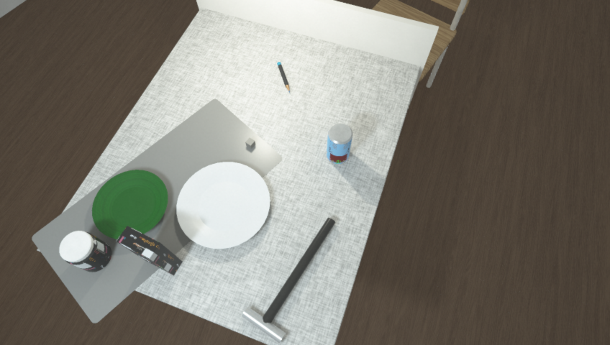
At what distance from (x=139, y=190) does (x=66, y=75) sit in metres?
1.864

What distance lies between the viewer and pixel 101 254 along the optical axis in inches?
38.66

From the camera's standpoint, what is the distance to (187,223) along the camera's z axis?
41.57 inches

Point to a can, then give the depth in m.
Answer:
[339,143], 1.042 m

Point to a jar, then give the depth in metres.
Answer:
(85, 251), 0.931 metres

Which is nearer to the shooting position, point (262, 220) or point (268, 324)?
point (268, 324)

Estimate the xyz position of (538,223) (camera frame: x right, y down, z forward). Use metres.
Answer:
(1.201, 0.265, 2.042)

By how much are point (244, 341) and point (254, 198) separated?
1.009 m

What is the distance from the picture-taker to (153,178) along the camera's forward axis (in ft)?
3.647

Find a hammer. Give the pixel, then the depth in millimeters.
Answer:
[287,288], 970 millimeters

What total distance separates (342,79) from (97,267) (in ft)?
2.904

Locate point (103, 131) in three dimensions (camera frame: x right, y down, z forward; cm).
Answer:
(-117.3, -23.7, 231.7)

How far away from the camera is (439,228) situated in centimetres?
203.7

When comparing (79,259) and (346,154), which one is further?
(346,154)

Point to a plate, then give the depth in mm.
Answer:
(223, 205), 1091 mm

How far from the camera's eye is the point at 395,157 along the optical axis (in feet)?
7.287

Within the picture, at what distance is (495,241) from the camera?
6.570 ft

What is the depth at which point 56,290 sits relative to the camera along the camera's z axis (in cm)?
191.8

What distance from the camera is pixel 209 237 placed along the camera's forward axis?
104.2 centimetres

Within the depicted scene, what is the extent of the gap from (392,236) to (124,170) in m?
1.344
